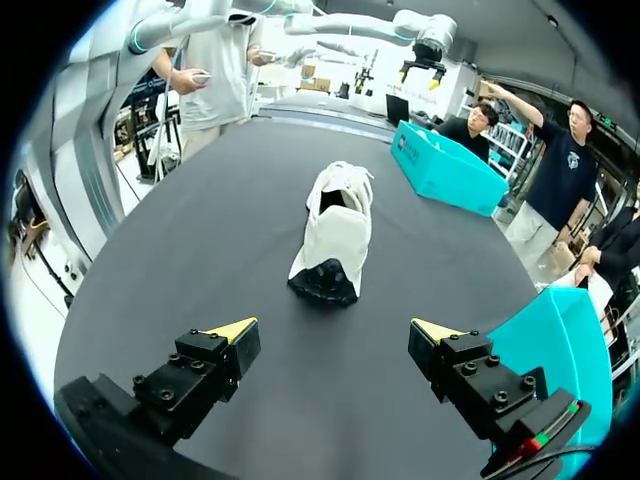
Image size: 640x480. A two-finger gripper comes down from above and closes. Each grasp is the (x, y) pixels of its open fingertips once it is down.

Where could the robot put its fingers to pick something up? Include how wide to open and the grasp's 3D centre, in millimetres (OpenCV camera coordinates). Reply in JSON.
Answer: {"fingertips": [[306, 200], [373, 216]], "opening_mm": 90, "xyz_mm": [6, -50, 271]}

